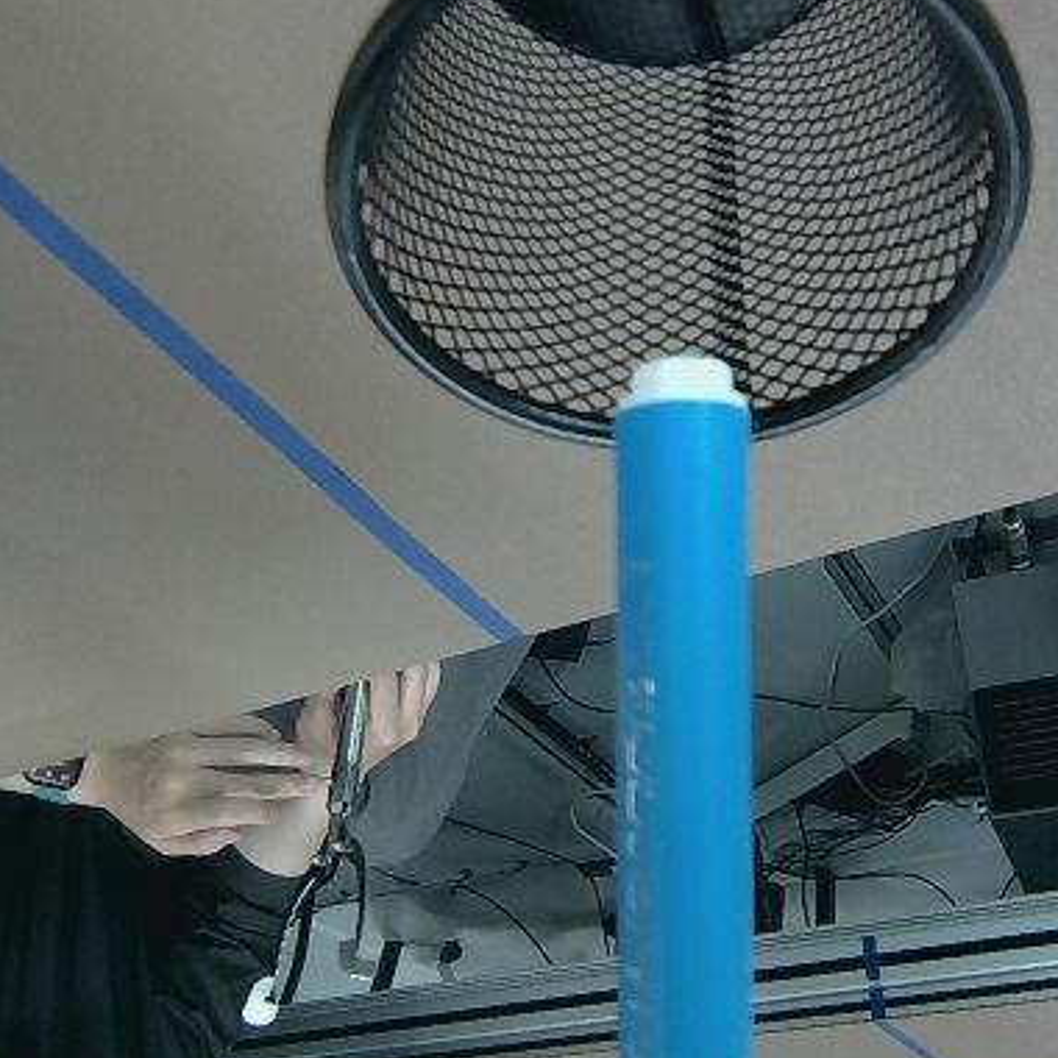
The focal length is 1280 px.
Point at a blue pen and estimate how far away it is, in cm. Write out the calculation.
Pixel: (683, 778)
Opposite edges: (616, 790), (750, 790)
Apparent span = 750 - 616 = 134 px
Actual span ≈ 1.4 cm
Depth = focal length · actual span / apparent span = 1280 · 1.4 / 134 = 13.4 cm
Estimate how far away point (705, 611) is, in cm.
12.9
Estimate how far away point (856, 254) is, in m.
0.204
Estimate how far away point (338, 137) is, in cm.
16.0
